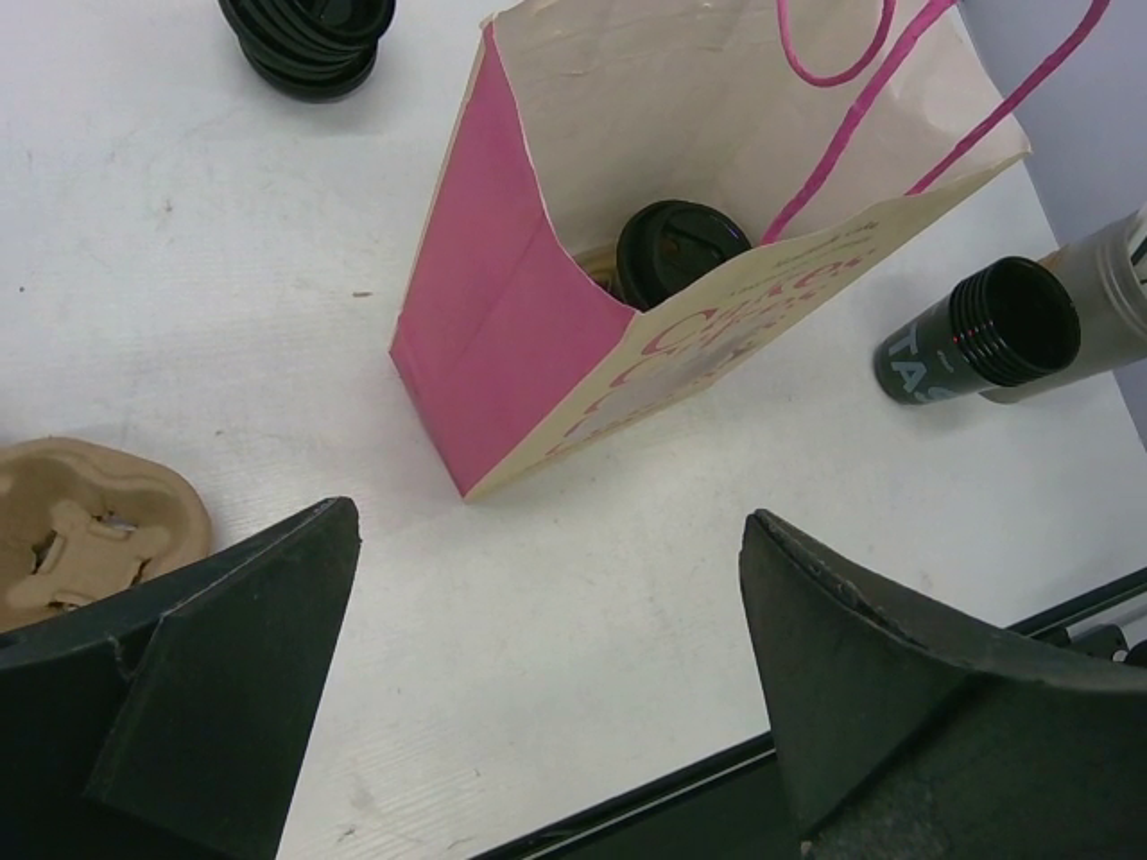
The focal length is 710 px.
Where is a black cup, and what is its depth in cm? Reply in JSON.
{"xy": [1006, 330], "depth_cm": 52.8}
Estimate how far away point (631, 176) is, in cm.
39.2
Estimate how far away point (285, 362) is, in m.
0.43
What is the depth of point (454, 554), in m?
0.43
